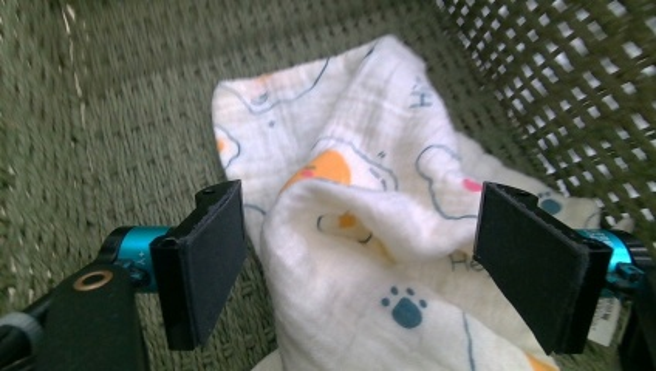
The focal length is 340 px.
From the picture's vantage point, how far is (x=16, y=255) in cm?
11.8

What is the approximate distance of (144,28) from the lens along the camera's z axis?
0.223 m

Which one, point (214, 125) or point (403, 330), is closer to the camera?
point (403, 330)

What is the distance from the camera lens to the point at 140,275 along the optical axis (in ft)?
0.239

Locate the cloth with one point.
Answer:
[364, 232]

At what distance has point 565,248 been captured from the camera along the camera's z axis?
0.067 m

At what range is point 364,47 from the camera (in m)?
0.217

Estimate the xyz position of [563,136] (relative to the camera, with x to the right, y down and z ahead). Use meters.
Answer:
(0.125, -0.026, 0.177)

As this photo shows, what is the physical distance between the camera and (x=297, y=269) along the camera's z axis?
140mm

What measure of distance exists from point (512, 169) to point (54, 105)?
25.9cm

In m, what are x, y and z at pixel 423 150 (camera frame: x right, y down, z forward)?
(0.048, -0.018, 0.170)

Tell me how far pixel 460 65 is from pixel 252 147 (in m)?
0.146

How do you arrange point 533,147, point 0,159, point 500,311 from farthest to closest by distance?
point 533,147 > point 500,311 > point 0,159

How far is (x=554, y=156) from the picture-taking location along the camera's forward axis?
188 millimetres

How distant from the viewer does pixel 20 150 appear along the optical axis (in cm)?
13.7

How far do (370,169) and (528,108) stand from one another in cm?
10.2

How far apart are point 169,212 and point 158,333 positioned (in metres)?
0.060

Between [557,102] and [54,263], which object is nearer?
[54,263]
